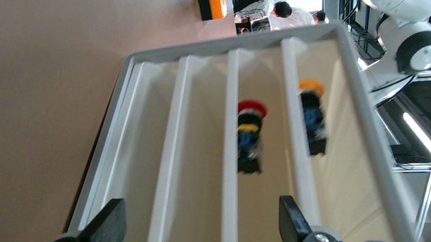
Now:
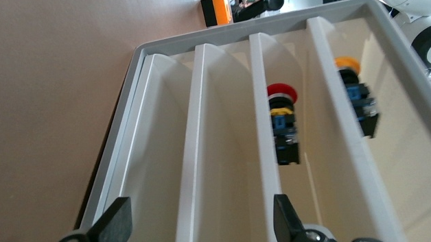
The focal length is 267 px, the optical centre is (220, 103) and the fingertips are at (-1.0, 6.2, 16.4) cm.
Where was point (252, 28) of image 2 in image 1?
[233, 44]
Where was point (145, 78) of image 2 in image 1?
[134, 84]
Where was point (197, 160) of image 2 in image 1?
[172, 167]
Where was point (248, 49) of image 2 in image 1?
[227, 65]
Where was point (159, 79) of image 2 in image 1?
[147, 84]
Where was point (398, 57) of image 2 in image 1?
[353, 86]
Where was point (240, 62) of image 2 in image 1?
[222, 72]
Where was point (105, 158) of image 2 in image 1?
[94, 162]
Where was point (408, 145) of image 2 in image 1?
[357, 164]
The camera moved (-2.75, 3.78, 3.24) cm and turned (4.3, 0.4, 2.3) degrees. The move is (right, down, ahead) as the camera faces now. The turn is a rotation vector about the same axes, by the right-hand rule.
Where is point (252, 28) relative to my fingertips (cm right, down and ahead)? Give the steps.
Same point in image 1: (233, 44)
Lens distortion: small
With the camera's turn undone = (233, 44) rotated by (-4.3, -0.4, -2.3) degrees = (229, 64)
Parallax in y = 64 - 28 = 36 px
Pixels from centre = 64 - 103 = -39 px
Depth = (focal length · move down - pixels from centre · move ahead) / parallax = (267 · 3.78 - (-39) · 3.24) / 36 = (1009.26 - (-126.36)) / 36 = 1135.62 / 36 = 31.5 cm
Right of the camera = (x - centre x) · depth / focal length = (252 - 220) · 31.5 / 267 = 3.8 cm
Down from the camera = (y - centre y) · depth / focal length = (28 - 103) · 31.5 / 267 = -8.8 cm
Offset = (right, down, depth) - fingertips = (3.8, -8.8, 31.5) - (-1.0, 6.2, 16.4) = (4.8, -15.0, 15.1) cm
Between the fingers? no
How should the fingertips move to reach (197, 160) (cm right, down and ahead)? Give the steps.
Same point in image 1: (172, 167)
Lens distortion: small
With the camera's turn undone = (172, 167) rotated by (-4.3, -0.4, -2.3) degrees = (172, 191)
Parallax in y = 191 - 160 = 31 px
Pixels from centre = 191 - 103 = 88 px
Depth = (focal length · move down - pixels from centre · move ahead) / parallax = (267 · 3.78 - 88 · 3.24) / 31 = (1009.26 - 285.12) / 31 = 724.14 / 31 = 23.4 cm
Right of the camera = (x - centre x) · depth / focal length = (197 - 220) · 23.4 / 267 = -2.0 cm
Down from the camera = (y - centre y) · depth / focal length = (160 - 103) · 23.4 / 267 = 5.0 cm
Offset = (right, down, depth) - fingertips = (-2.0, 5.0, 23.4) - (-1.0, 6.2, 16.4) = (-1.0, -1.2, 7.0) cm
Between the fingers? no
